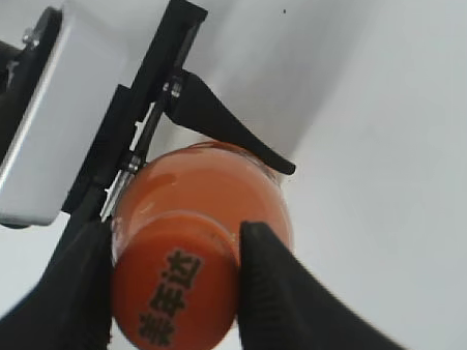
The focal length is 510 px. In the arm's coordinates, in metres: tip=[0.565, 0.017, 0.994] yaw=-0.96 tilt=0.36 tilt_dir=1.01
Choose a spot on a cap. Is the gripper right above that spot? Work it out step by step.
Cap: pixel (173, 294)
Where the gripper would land: (177, 263)
Error right in the image ≈ 0.000 m
Error up in the image ≈ -0.004 m
Image right, in the arm's axes = (cos(yaw), sin(yaw)) = (cos(-0.96), sin(-0.96)) = (0.574, -0.819)
Image up, in the arm's axes = (-sin(yaw), cos(yaw)) = (0.819, 0.574)
Move = error right × image right + error up × image up = 0.000 × (0.574, -0.819) + (-0.004) × (0.819, 0.574) = (-0.003, -0.002) m
Target = tip + move = (0.565, 0.017) + (-0.003, -0.002) = (0.562, 0.015) m
Distance to move = √((-0.003)² + (-0.002)²) = 0.004 m
Lined up (within 0.02 m)? 0.004 < 0.02, so yes
